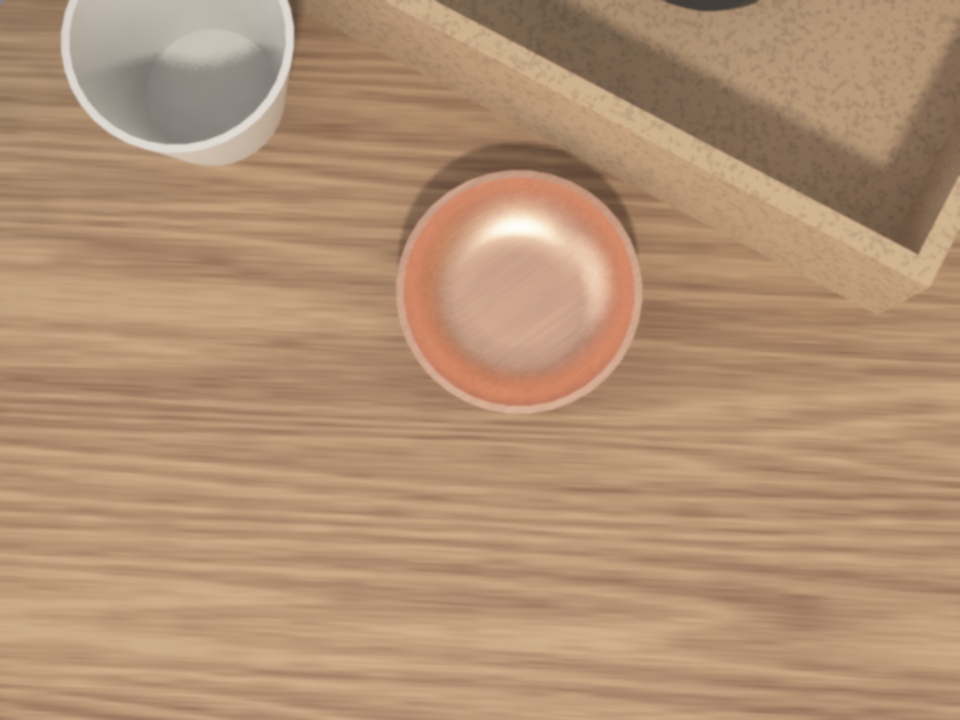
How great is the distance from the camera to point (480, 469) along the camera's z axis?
633mm

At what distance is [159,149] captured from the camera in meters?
0.570

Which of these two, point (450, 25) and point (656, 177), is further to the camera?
point (656, 177)

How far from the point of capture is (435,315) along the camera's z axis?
632 mm

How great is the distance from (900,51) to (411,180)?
0.219 meters

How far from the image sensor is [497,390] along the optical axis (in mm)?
623

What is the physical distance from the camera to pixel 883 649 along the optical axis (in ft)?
2.050

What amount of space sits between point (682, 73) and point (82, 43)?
251 mm

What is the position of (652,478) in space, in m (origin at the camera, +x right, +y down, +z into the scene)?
(0.073, 0.050, 0.633)

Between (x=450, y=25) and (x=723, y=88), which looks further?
(x=723, y=88)

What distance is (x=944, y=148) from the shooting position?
634 mm

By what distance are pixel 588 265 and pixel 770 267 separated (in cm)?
7.9

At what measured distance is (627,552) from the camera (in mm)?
630

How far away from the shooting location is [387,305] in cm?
64.1

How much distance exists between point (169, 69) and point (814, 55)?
27.9cm

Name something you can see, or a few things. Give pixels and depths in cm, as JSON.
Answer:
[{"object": "bowl", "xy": [519, 291], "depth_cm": 63.7}]

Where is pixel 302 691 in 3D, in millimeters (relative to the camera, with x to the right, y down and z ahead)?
(-74, 138, 624)
